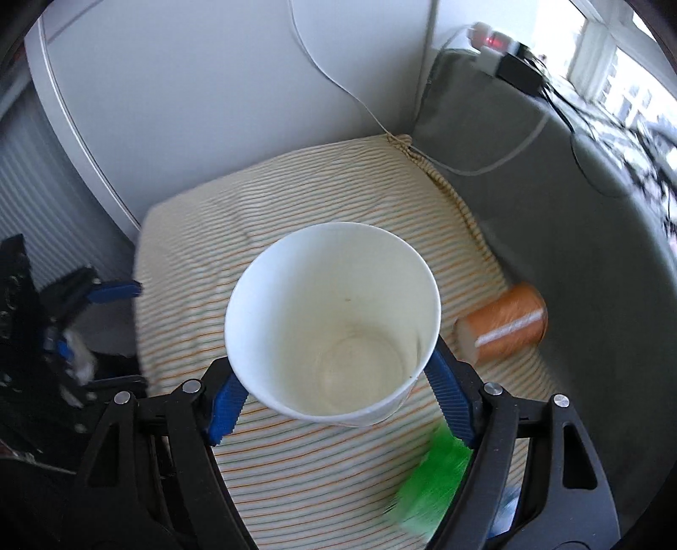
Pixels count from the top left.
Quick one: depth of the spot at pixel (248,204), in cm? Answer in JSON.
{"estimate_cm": 34.7}
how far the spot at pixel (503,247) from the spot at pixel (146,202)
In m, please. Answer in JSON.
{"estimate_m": 0.611}
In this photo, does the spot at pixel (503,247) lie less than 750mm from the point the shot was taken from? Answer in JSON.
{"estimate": true}
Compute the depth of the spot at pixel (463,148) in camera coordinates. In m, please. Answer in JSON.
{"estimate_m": 0.338}
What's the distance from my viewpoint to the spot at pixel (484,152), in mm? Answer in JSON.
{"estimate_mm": 302}
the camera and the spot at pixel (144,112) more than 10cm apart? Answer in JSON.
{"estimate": true}
